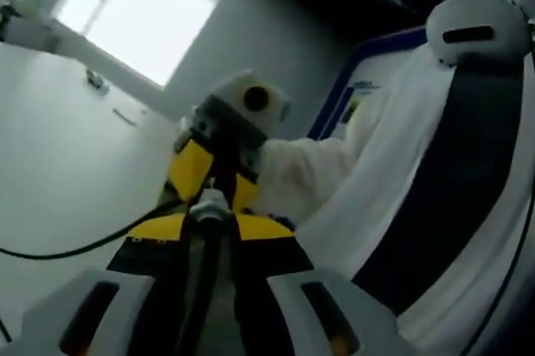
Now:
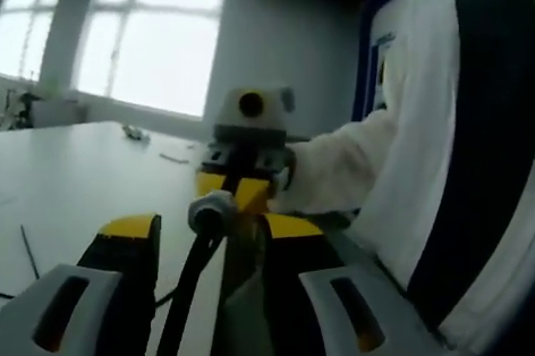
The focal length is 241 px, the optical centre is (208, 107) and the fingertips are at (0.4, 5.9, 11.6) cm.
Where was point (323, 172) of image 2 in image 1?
[271, 175]
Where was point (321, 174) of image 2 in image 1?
[269, 175]
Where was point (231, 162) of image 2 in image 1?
[214, 143]
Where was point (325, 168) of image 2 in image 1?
[275, 171]
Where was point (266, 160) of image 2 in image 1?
[248, 159]
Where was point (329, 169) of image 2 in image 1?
[277, 173]
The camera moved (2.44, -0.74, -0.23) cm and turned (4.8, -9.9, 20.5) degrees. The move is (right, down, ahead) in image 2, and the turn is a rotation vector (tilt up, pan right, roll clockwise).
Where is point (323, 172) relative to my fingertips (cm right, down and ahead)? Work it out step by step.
Match in image 1: (271, 175)
Lens distortion: too large to triangulate
Depth by eye ≈ 31.5 cm
Right of the camera ≈ 17.0 cm
Down from the camera ≈ 9.6 cm
From the fingertips = (right, down, depth) - fingertips = (17.0, 9.6, 31.5) - (0.4, 5.9, 11.6) = (16.6, 3.7, 19.9) cm
Between the fingers? no
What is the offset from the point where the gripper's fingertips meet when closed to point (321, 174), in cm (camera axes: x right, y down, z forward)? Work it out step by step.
Match in image 1: (269, 175)
Lens distortion: too large to triangulate
Depth by eye ≈ 31.5 cm
Right of the camera ≈ 16.6 cm
Down from the camera ≈ 9.7 cm
From the fingertips = (right, down, depth) - fingertips = (16.6, 9.7, 31.5) - (0.4, 5.9, 11.6) = (16.2, 3.8, 19.9) cm
Between the fingers? no
